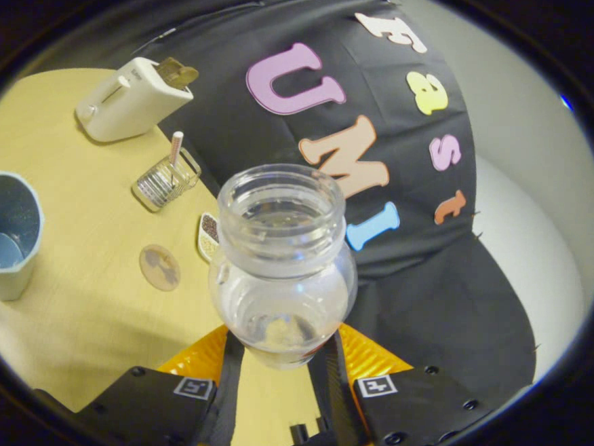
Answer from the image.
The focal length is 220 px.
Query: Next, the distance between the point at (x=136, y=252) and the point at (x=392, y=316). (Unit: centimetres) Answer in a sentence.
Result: My estimate is 115.2cm.
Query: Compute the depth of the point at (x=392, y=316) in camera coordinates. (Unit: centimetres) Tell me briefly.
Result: Maybe 99.2cm.
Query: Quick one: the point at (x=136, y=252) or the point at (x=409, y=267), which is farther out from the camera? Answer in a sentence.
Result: I think the point at (x=409, y=267).
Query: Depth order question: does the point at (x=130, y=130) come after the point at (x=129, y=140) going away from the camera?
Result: no
